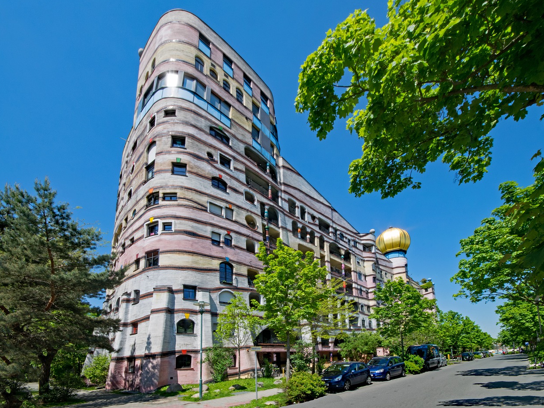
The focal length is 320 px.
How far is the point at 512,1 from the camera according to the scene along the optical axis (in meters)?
3.69

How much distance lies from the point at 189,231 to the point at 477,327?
269ft

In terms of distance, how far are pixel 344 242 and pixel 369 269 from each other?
790 cm

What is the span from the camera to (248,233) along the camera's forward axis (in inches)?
1147

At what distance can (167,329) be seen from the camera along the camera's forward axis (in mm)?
20963

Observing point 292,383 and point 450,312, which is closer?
point 292,383

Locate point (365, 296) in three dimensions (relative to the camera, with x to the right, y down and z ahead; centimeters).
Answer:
(1392, 1372, 4820)

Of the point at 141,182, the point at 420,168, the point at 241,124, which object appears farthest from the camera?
the point at 241,124

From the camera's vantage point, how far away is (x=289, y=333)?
18.0 metres

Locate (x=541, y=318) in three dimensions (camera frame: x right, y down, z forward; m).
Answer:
(22.87, 9.74, 27.69)

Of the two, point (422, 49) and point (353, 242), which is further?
point (353, 242)

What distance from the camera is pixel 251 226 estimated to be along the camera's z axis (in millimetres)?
31383

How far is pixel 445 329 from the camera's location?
55993mm

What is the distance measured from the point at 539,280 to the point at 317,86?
4283 millimetres

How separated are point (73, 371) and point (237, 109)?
28560 millimetres

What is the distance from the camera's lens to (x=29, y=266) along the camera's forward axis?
13725 mm

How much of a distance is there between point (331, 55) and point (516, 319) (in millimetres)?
37678

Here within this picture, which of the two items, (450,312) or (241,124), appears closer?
(241,124)

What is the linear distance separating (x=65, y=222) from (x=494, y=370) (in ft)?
101

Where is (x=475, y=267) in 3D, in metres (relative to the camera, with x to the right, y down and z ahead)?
(11.84, 3.70, 18.98)

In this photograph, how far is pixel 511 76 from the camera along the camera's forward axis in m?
4.38

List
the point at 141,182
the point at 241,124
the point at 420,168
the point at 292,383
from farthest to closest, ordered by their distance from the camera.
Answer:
the point at 241,124 > the point at 141,182 > the point at 292,383 > the point at 420,168

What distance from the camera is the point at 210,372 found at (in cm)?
2137
